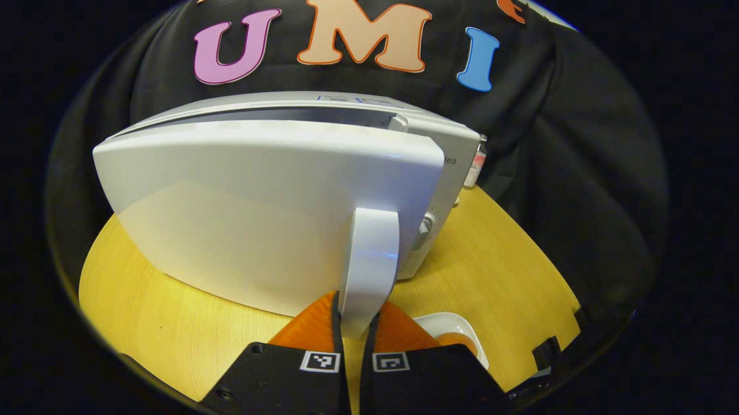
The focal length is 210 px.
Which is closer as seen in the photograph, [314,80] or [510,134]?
[314,80]

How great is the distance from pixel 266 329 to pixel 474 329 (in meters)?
0.28

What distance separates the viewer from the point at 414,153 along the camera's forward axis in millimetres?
87

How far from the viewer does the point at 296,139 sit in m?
0.08

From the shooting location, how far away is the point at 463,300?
270 millimetres

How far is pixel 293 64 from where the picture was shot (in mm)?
404

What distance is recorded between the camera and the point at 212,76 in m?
0.36

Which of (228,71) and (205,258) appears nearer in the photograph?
(205,258)

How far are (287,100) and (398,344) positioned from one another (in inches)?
7.70

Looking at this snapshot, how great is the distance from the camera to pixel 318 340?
77mm

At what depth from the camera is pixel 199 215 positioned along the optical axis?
105 mm

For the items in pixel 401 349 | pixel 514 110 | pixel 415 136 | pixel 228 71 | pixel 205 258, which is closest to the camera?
pixel 401 349

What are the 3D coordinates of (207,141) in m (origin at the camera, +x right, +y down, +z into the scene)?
(-0.080, -0.038, 0.076)

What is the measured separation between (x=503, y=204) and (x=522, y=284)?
638 mm

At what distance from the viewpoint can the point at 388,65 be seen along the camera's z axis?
17.34 inches

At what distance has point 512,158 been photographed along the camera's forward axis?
0.69 meters

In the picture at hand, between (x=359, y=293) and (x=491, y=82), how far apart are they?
0.75 meters

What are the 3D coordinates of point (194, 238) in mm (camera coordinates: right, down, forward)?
(-135, 27, 119)

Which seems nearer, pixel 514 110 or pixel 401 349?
pixel 401 349

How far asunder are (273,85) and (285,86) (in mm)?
33

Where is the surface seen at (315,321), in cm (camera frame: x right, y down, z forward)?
(-2.8, 6.9, 9.3)

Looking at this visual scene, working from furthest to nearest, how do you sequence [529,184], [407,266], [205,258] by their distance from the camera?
[529,184]
[407,266]
[205,258]

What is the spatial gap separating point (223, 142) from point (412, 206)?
99 millimetres
